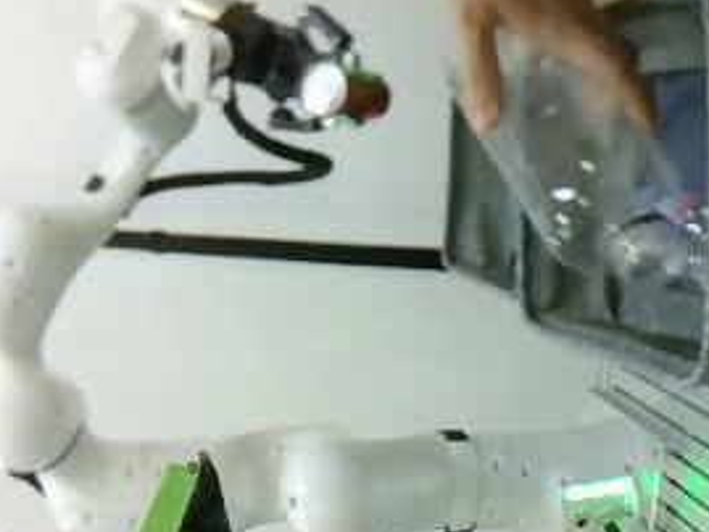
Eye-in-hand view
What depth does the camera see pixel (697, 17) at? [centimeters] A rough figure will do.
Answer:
It's about 53 centimeters away.
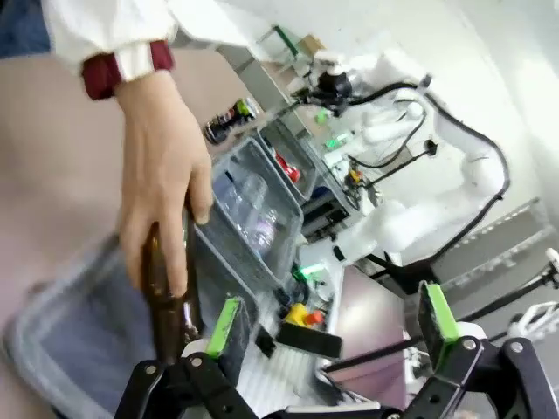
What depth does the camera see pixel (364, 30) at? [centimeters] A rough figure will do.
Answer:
It's about 269 centimeters away.
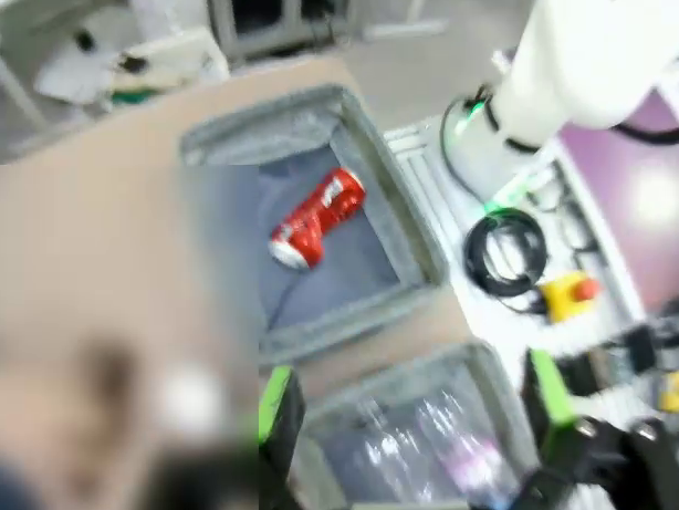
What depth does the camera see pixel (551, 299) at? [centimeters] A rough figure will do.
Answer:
It's about 59 centimeters away.
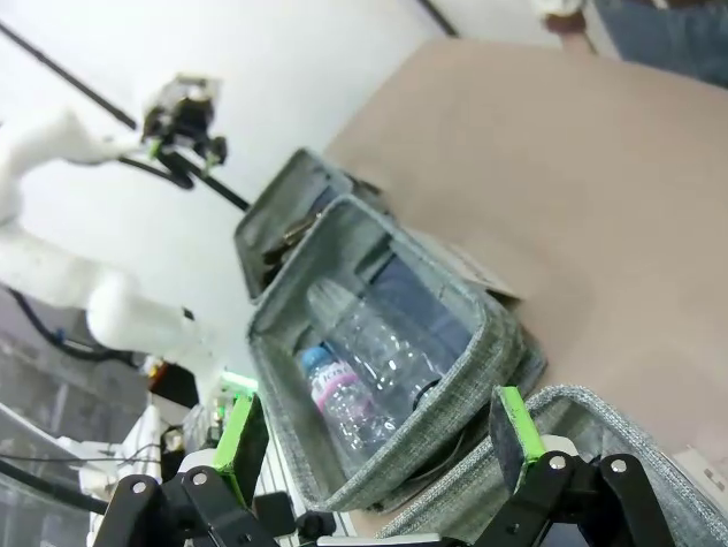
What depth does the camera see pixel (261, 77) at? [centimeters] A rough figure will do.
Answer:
It's about 112 centimeters away.
